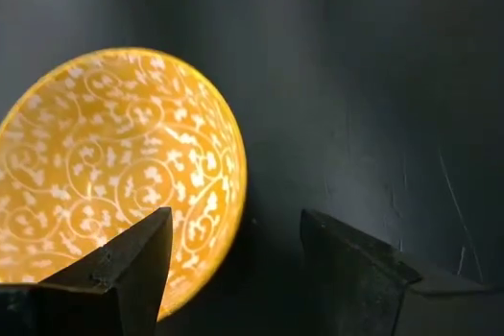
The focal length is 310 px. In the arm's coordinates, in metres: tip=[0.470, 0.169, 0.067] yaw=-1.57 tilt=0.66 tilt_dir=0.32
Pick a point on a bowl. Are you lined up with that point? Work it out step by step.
Bowl: at (111, 177)
Going straight down, the gripper lands at: (240, 222)
Error right in the image ≈ -0.077 m
Error up in the image ≈ 0.030 m
Image right, in the arm's axes = (cos(yaw), sin(yaw)) = (cos(-1.57), sin(-1.57)) = (0.001, -1.000)
Image up, in the arm's axes = (-sin(yaw), cos(yaw)) = (1.000, 0.001)
Move = error right × image right + error up × image up = -0.077 × (0.001, -1.000) + 0.030 × (1.000, 0.001) = (0.030, 0.077) m
Goal = tip + move = (0.470, 0.169) + (0.030, 0.077) = (0.500, 0.246) m
Distance to move = √(0.030² + 0.077²) = 0.083 m
Lined up (within 0.02 m)? 0.083 ≥ 0.02, so no
